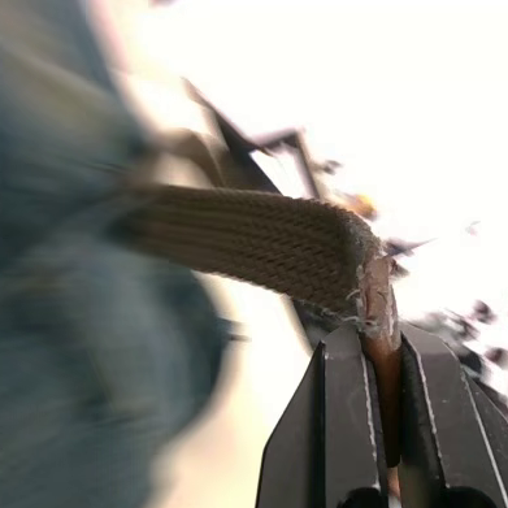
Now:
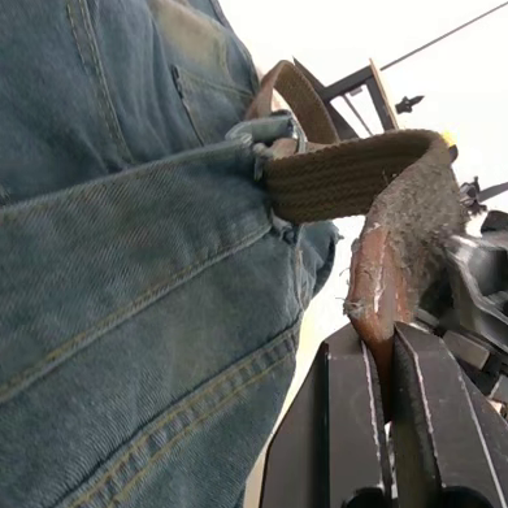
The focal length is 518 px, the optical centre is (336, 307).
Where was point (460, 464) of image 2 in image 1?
on the gripper
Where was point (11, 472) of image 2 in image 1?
out of view
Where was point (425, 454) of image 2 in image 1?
on the gripper
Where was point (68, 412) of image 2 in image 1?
out of view
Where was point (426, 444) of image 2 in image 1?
on the gripper
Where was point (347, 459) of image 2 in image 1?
on the gripper
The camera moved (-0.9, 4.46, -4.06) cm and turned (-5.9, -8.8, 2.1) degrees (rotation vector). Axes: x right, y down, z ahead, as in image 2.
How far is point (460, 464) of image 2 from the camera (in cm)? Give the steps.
Match in image 1: it moves with the camera, so can't triangulate
Depth by eye ≈ 6.2 cm
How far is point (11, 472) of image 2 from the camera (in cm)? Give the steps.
Match in image 1: out of view, so can't triangulate
Depth by eye ≈ 12.0 cm
